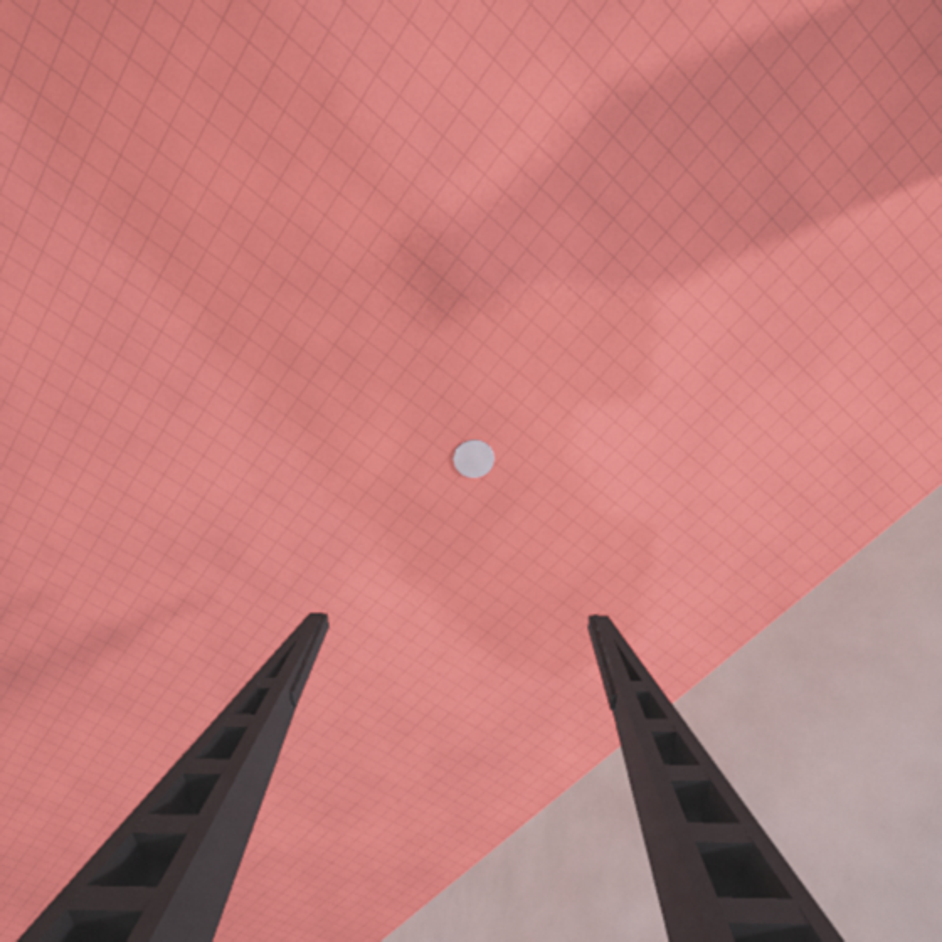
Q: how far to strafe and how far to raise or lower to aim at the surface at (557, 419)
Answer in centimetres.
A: right 3.9, then up 1.7
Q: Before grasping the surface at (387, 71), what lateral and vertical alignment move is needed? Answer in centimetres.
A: left 2.7, then up 14.1
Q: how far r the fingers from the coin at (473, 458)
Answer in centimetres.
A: 11.1
